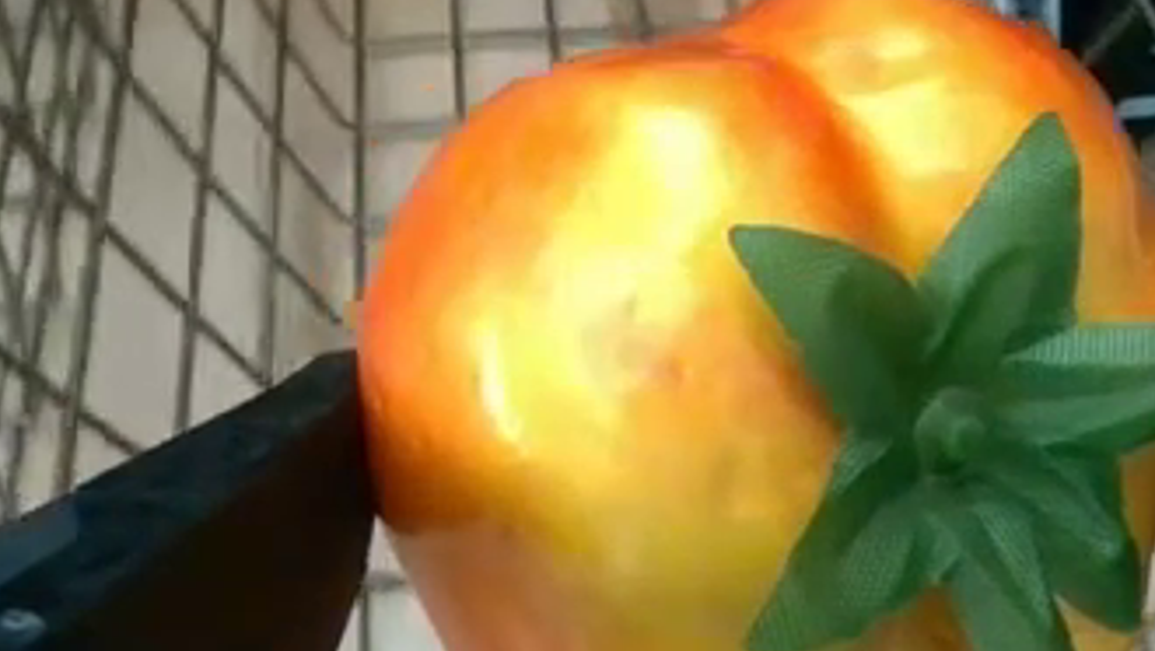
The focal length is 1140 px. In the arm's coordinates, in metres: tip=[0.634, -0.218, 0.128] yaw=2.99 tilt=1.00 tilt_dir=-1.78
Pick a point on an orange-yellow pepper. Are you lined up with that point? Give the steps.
Orange-yellow pepper: pixel (736, 414)
Where the gripper would land if it went straight down: (779, 413)
Error right in the picture ≈ -0.007 m
Error up in the picture ≈ -0.013 m
Picture right, in the arm's axes = (cos(yaw), sin(yaw)) = (cos(2.99), sin(2.99)) = (-0.989, 0.151)
Picture up, in the arm's axes = (-sin(yaw), cos(yaw)) = (-0.151, -0.989)
Move = error right · picture right + error up · picture up = -0.007 · (-0.989, 0.151) + (-0.013) · (-0.151, -0.989) = (0.009, 0.012) m
Goal = tip + move = (0.634, -0.218) + (0.009, 0.012) = (0.643, -0.206) m
Distance to move = √(0.009² + 0.012²) = 0.015 m
Lined up (within 0.02 m)? 0.015 < 0.02, so yes
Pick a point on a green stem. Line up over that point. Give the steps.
Green stem: pixel (967, 414)
Where the gripper would land if it went straight down: (779, 413)
Error right in the picture ≈ 0.009 m
Error up in the picture ≈ -0.013 m
Picture right, in the arm's axes = (cos(yaw), sin(yaw)) = (cos(2.99), sin(2.99)) = (-0.989, 0.151)
Picture up, in the arm's axes = (-sin(yaw), cos(yaw)) = (-0.151, -0.989)
Move = error right · picture right + error up · picture up = 0.009 · (-0.989, 0.151) + (-0.013) · (-0.151, -0.989) = (-0.007, 0.014) m
Goal = tip + move = (0.634, -0.218) + (-0.007, 0.014) = (0.627, -0.204) m
Distance to move = √((-0.007)² + 0.014²) = 0.016 m
Lined up to begin with (within 0.02 m)? 0.016 < 0.02, so yes
